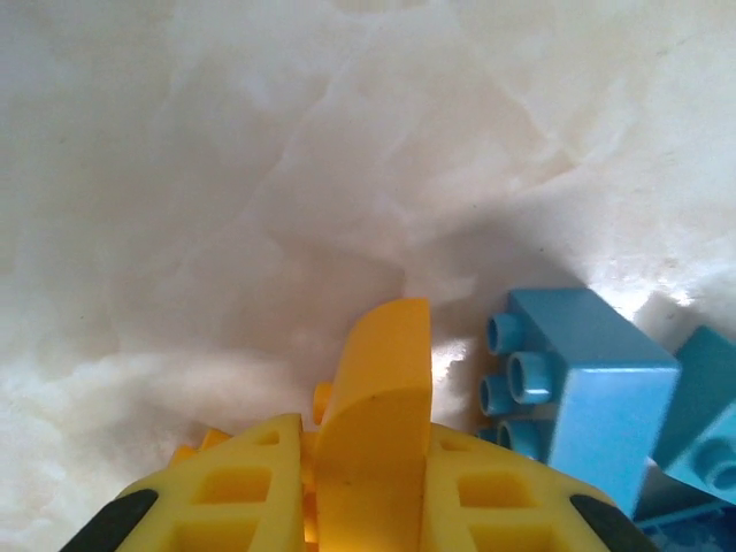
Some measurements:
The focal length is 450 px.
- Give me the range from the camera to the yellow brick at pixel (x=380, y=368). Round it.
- 0.08 m.
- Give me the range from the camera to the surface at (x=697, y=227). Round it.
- 0.10 m.
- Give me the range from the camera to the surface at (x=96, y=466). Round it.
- 0.12 m.
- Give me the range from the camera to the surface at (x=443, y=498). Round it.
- 0.06 m.
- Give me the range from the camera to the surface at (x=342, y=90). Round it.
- 0.09 m.
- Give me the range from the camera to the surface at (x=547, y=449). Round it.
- 0.08 m.
